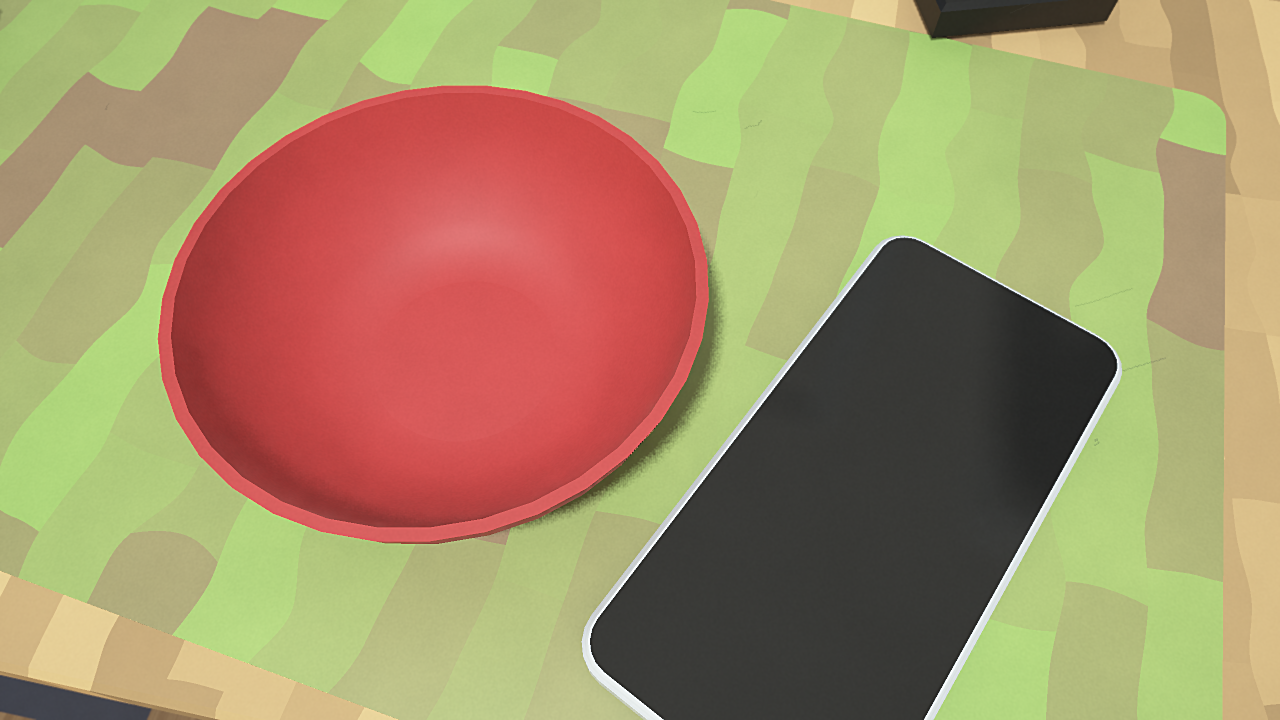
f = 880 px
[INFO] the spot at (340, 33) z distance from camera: 0.319 meters
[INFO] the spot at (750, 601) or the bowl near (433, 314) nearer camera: the spot at (750, 601)
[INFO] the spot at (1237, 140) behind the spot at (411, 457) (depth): 0.062 meters
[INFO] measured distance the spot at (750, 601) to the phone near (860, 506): 0.038 meters
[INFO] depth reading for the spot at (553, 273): 0.260 meters
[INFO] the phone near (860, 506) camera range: 0.222 meters
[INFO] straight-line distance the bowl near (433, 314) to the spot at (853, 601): 0.139 meters
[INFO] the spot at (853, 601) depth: 0.210 meters
